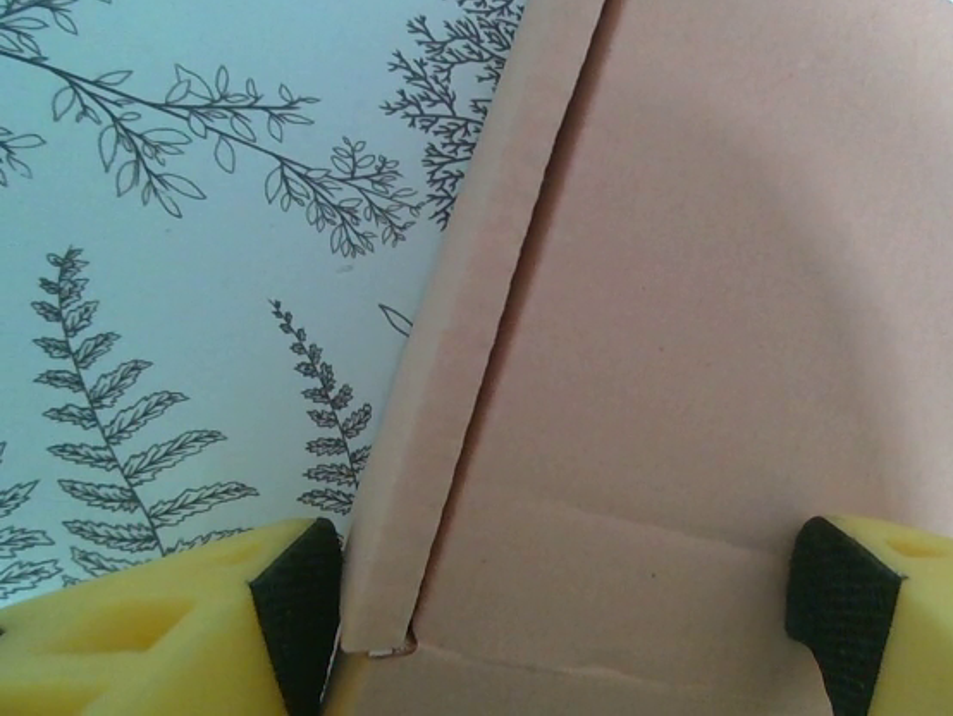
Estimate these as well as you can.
Work out how much the end effector should move sideways and vertically to point at the box at pixel (x=740, y=286). Measure in centimetres. Tell me briefly.
Slide 2.6cm to the right and 3.1cm up.
Tell me the distance from the viewpoint to the box at pixel (x=740, y=286). Measure in centimetres. Tell me briefly.
Approximately 10.0cm.
